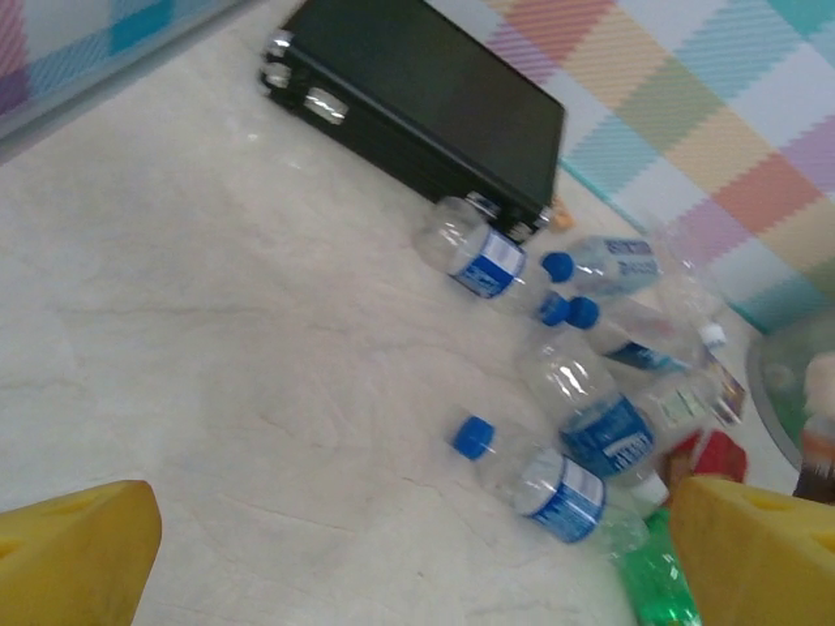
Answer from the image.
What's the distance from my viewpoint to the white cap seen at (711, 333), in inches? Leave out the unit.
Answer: 23.0
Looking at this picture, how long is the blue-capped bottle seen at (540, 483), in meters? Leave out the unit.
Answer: 0.166
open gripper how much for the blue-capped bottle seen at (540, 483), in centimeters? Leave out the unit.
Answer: 5.1
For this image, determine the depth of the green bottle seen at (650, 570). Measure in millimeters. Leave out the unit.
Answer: 391
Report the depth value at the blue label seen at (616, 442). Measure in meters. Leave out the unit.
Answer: 0.410
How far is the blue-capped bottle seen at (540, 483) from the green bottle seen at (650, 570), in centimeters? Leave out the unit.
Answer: 12.3
